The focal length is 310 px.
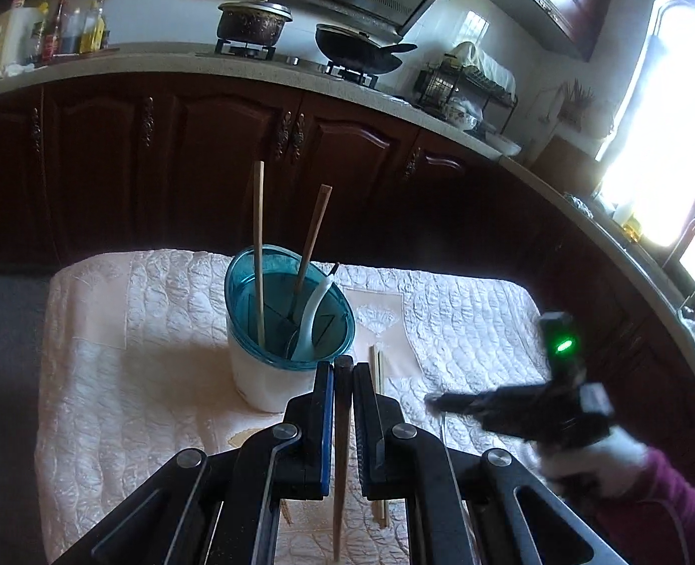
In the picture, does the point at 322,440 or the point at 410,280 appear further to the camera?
the point at 410,280

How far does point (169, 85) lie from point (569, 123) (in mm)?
1786

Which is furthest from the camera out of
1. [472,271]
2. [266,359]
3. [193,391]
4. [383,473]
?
[472,271]

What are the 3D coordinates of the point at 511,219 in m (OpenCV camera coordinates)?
(0.605, -0.239, 1.010)

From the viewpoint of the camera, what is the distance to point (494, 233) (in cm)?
108.1

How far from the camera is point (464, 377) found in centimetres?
44.0

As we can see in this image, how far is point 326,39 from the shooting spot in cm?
80.2

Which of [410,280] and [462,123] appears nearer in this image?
[410,280]

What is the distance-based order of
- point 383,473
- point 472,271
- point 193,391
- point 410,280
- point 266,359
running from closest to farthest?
point 383,473 < point 266,359 < point 193,391 < point 410,280 < point 472,271

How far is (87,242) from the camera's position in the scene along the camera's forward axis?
0.791 metres

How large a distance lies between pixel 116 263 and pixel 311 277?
25.1 centimetres

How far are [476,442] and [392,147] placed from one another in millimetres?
884

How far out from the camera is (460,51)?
3.488 feet

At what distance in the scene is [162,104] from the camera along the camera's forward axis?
2.025 ft

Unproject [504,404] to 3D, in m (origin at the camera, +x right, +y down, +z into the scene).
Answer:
(0.138, 0.104, 0.229)

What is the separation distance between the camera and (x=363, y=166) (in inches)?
38.09

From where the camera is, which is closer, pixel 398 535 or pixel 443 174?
pixel 398 535

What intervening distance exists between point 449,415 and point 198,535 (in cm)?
38.8

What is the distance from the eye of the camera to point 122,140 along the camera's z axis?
63.3 cm

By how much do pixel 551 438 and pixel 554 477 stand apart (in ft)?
0.126

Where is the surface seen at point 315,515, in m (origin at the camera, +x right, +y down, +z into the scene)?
(-0.030, 0.221, 0.232)

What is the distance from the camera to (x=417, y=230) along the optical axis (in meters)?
1.239

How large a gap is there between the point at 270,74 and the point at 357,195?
0.511 metres
